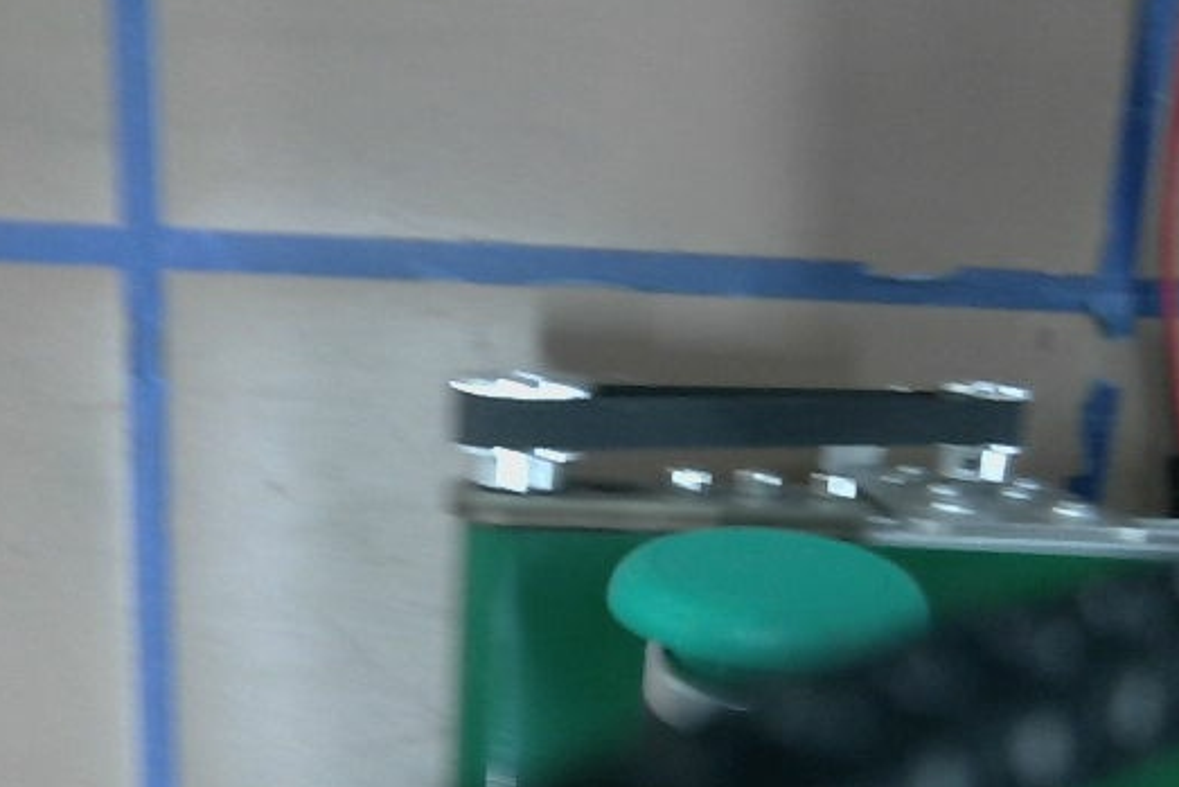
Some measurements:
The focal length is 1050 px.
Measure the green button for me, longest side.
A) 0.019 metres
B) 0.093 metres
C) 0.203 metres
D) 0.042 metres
D
